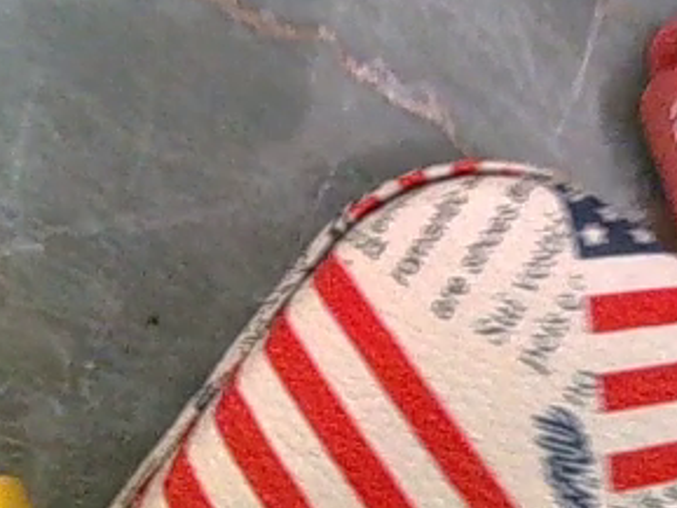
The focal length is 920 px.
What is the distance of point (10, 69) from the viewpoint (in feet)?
0.35

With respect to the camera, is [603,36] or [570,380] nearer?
[570,380]

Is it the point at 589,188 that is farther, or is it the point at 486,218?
the point at 589,188

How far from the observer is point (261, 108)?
0.367ft

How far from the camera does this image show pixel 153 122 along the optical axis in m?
0.11

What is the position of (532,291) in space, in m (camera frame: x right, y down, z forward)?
(0.021, 0.004, 0.096)

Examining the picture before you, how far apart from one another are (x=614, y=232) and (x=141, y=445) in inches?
2.47

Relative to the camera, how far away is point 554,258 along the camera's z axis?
98 millimetres

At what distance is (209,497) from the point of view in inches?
3.75

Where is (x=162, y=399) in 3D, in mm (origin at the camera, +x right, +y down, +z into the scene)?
(-21, 18, 117)

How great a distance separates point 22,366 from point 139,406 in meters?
0.01

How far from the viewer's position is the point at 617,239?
0.326ft

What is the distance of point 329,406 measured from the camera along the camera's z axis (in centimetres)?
9.4

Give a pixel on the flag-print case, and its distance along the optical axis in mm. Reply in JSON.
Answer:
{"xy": [420, 462], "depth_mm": 91}

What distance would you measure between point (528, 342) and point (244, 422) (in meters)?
0.03

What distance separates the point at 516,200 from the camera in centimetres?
10.1
